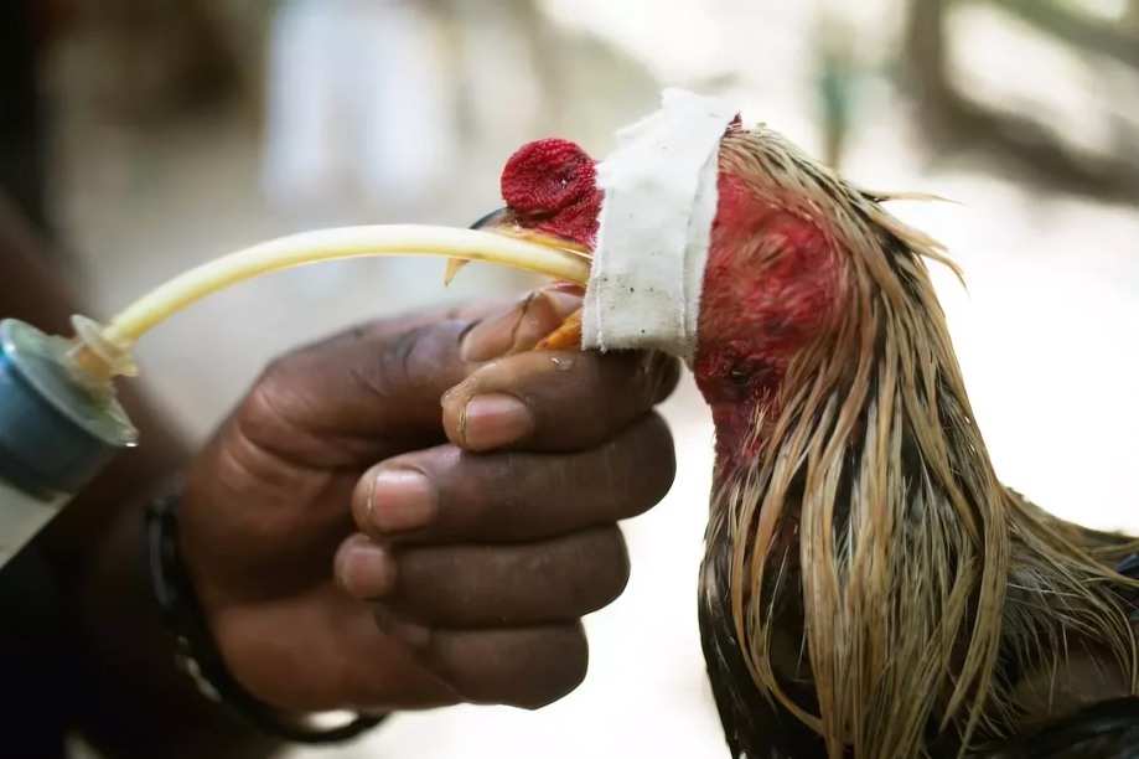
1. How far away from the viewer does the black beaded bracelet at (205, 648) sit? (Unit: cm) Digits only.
29.5
